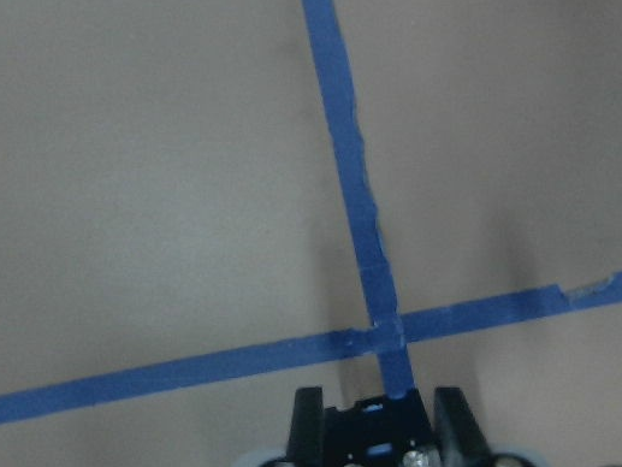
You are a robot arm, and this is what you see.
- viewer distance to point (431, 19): 6.3 inches
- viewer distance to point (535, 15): 6.2 inches
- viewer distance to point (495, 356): 6.9 inches
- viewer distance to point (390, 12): 6.3 inches
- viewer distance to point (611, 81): 6.2 inches
